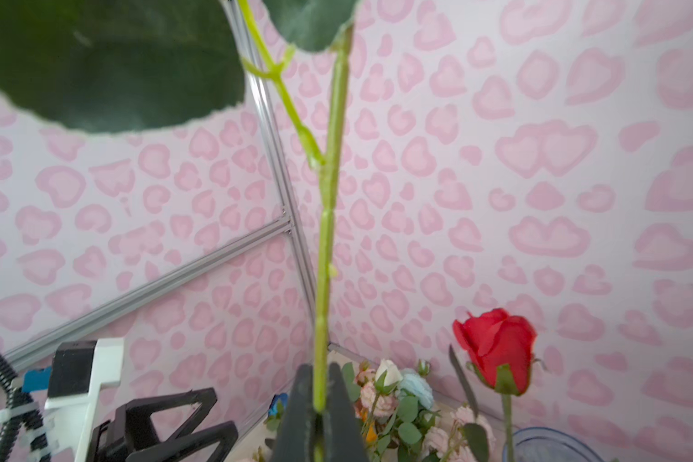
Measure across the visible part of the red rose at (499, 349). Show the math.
Physical size: about 5.2 cm
Edge pixels: (475, 366), (532, 327)
Size in the image = sqrt((532 - 475)^2 + (366 - 327)^2) = 69 px
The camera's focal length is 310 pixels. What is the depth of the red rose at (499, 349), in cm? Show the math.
Distance from the camera = focal length * physical size / size in the image = 310 * 5.2 / 69 = 23.4 cm
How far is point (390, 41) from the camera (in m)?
0.56
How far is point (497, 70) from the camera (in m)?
0.46
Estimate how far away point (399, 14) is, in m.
0.54
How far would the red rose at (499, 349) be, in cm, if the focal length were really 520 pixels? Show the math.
Distance from the camera = focal length * physical size / size in the image = 520 * 5.2 / 69 = 39.2 cm
